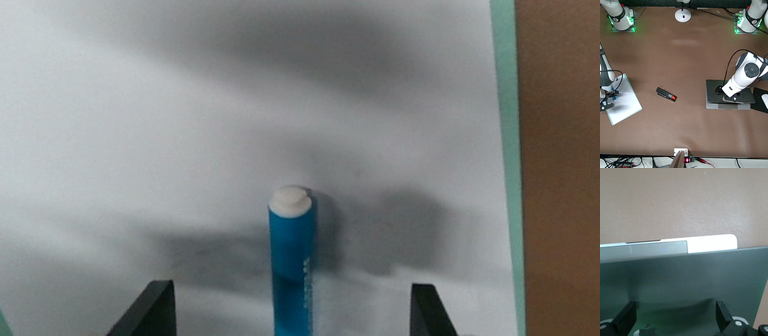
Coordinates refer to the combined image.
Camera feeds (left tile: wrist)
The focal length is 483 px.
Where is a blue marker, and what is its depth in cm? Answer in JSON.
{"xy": [294, 311], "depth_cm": 17.9}
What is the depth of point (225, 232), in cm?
18.4
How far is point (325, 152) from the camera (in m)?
0.173
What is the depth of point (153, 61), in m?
0.164
